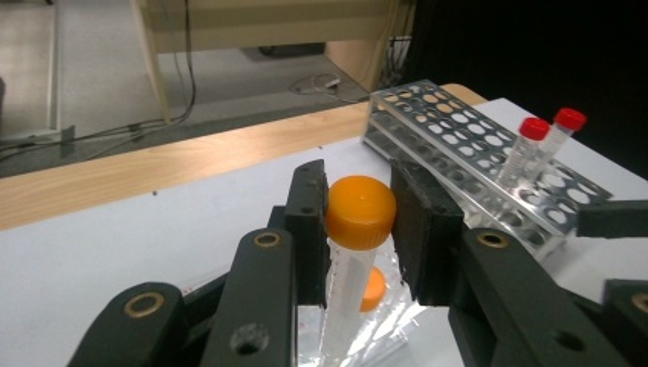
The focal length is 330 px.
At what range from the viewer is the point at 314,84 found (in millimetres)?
2058

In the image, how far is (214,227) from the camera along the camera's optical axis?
31.7 cm

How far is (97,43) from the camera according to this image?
2139mm

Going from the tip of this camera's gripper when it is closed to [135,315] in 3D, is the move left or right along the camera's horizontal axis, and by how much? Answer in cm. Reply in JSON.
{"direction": "left", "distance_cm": 4.1}

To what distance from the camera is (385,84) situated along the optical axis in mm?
2037

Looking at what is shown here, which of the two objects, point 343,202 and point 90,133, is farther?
point 90,133

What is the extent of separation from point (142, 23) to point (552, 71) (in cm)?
144.6

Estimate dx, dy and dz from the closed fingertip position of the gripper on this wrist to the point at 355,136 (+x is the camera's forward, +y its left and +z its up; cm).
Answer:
(38.2, -3.7, 7.1)

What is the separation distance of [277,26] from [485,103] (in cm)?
121.2

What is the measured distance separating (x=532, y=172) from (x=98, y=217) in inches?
16.34

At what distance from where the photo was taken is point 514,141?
356 millimetres

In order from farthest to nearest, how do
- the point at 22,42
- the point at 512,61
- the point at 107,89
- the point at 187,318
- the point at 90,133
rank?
1. the point at 22,42
2. the point at 107,89
3. the point at 90,133
4. the point at 512,61
5. the point at 187,318

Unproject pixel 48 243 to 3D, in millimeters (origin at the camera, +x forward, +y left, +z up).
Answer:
(281, 235, -51)

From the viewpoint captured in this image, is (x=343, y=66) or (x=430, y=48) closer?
(x=430, y=48)

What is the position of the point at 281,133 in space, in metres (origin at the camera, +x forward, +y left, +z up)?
(0.476, 0.060, 0.071)

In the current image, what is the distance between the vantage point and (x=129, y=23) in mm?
2448

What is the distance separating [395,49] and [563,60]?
1.07m

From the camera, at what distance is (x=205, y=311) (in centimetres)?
6.8

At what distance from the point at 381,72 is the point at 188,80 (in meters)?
1.12

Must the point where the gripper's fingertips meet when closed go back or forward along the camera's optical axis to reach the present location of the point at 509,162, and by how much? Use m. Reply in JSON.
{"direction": "forward", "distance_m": 0.181}

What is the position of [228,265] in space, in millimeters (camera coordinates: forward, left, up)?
(288, 83, -71)

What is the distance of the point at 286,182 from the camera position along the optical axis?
0.37 m

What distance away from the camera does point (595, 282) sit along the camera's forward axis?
1.069ft

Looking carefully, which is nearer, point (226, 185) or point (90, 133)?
point (226, 185)

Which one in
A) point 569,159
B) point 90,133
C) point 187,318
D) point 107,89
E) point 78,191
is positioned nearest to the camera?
point 187,318

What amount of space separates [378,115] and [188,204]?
0.24m

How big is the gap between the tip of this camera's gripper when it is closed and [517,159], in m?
0.24
